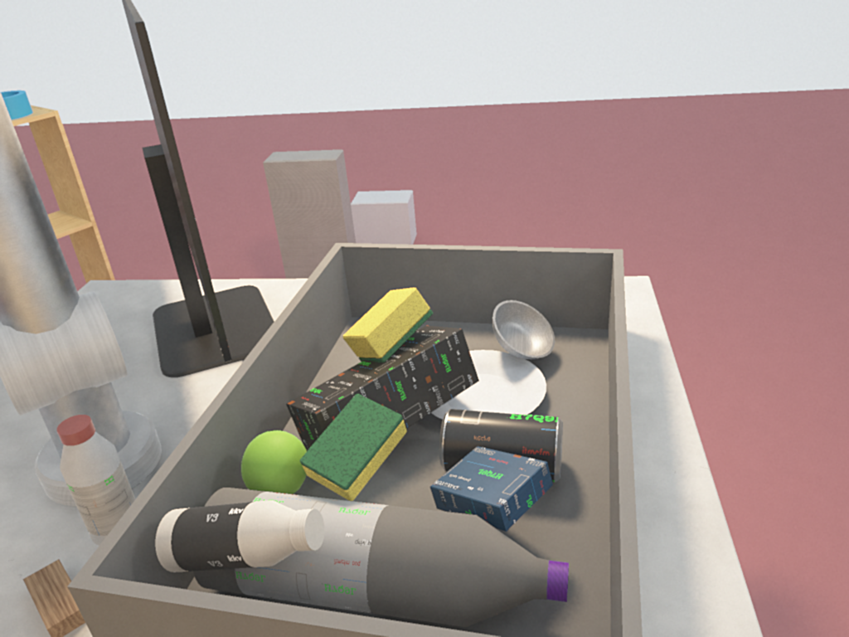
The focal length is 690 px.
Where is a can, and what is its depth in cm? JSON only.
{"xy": [502, 436], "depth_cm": 69.4}
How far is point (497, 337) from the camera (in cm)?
86.9
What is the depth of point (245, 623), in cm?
47.5
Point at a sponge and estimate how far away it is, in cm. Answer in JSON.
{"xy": [388, 325], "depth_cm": 76.8}
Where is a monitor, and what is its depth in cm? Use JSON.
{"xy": [235, 303], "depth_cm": 109.9}
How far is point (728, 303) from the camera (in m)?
2.29
